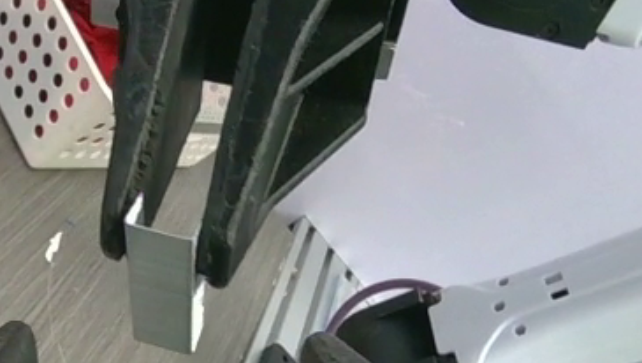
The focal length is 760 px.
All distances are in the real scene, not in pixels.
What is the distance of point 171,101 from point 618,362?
12.81 inches

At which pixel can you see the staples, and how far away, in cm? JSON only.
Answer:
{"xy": [166, 289], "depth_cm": 13.4}

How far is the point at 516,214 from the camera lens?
739mm

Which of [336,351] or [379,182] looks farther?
[379,182]

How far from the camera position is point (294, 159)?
17.2 centimetres

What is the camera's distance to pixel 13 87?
0.458 metres

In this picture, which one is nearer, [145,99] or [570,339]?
[145,99]

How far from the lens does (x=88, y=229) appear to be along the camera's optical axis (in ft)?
1.568

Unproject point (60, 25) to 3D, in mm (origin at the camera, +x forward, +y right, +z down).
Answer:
(437, -153, -92)

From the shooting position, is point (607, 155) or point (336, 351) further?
point (607, 155)

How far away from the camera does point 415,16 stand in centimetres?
67.9

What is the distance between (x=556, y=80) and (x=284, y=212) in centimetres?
26.2

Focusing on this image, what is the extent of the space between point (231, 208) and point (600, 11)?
7.42 inches

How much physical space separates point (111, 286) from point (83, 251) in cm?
2.9

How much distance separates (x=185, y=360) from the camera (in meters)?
0.484

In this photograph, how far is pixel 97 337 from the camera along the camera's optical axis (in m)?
0.427

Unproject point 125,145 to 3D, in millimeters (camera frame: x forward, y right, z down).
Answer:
(131, -34, -6)

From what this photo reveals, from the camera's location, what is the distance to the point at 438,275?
776 mm
